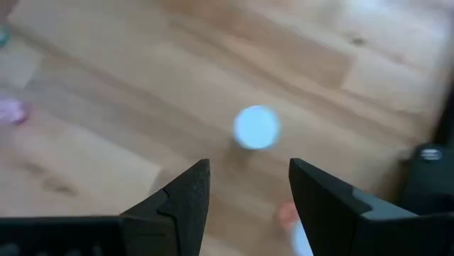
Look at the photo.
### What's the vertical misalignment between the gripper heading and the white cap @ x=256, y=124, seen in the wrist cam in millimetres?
up: 9

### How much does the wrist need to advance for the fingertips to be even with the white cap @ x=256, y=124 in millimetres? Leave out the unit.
33

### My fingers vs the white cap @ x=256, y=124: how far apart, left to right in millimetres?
right: 4

